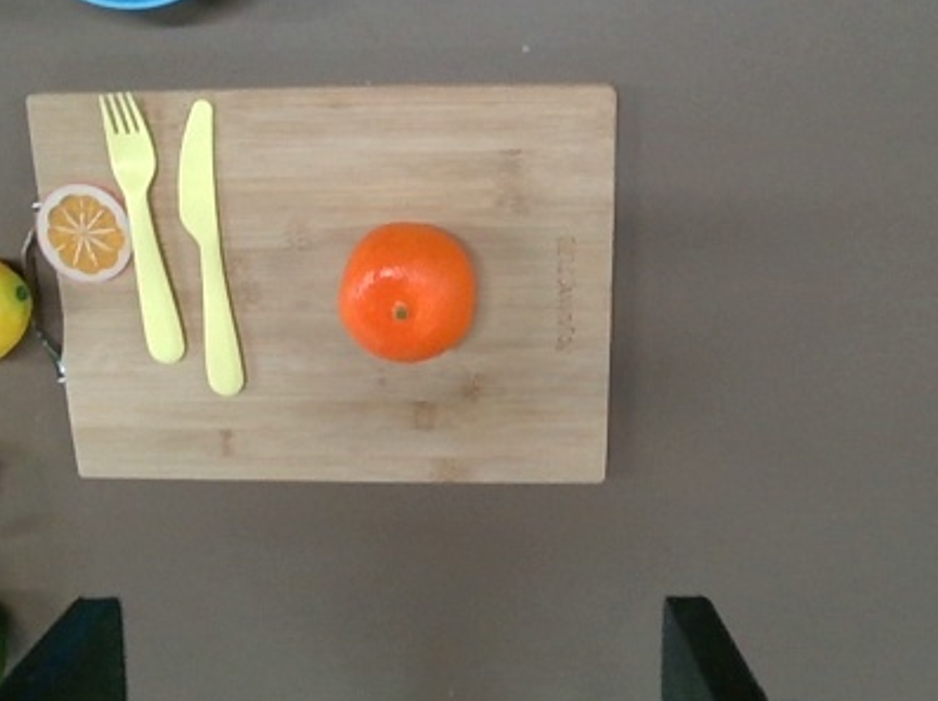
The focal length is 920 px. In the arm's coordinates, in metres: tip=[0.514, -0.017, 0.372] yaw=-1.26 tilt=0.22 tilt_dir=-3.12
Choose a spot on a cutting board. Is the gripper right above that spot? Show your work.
Cutting board: pixel (506, 166)
Spot straight below the gripper: (475, 192)
Gap right in the picture ≈ 0.018 m
Gap up in the picture ≈ 0.015 m
Picture right, in the arm's axes = (cos(yaw), sin(yaw)) = (cos(-1.26), sin(-1.26)) = (0.306, -0.952)
Picture up, in the arm's axes = (-sin(yaw), cos(yaw)) = (0.952, 0.306)
Move = gap right × picture right + gap up × picture up = 0.018 × (0.306, -0.952) + 0.015 × (0.952, 0.306) = (0.020, -0.013) m
New position = tip + move = (0.514, -0.017) + (0.020, -0.013) = (0.534, -0.030) m
Length of the move = √(0.020² + (-0.013)²) = 0.024 m
Lined up (within 0.02 m)? 0.024 ≥ 0.02, so no
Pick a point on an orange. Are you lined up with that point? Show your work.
Orange: pixel (407, 303)
Spot straight below the gripper: (475, 192)
Gap right in the picture ≈ -0.034 m
Gap up in the picture ≈ -0.046 m
Picture right, in the arm's axes = (cos(yaw), sin(yaw)) = (cos(-1.26), sin(-1.26)) = (0.306, -0.952)
Picture up, in the arm's axes = (-sin(yaw), cos(yaw)) = (0.952, 0.306)
Move = gap right × picture right + gap up × picture up = -0.034 × (0.306, -0.952) + (-0.046) × (0.952, 0.306) = (-0.054, 0.018) m
New position = tip + move = (0.514, -0.017) + (-0.054, 0.018) = (0.460, 0.001) m
Length of the move = √((-0.054)² + 0.018²) = 0.057 m
Lined up (within 0.02 m)? 0.057 ≥ 0.02, so no
